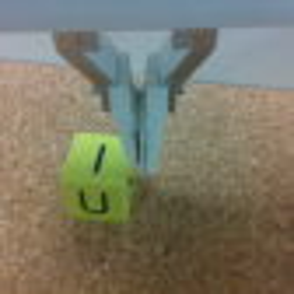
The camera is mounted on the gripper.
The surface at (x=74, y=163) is 0.04 m above the table.
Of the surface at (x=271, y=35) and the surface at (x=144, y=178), the surface at (x=144, y=178) is lower.
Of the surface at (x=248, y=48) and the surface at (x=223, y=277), the surface at (x=248, y=48) is higher.
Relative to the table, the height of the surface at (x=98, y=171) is 0.03 m.
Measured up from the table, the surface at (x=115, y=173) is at 0.03 m.
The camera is 0.19 m above the table.
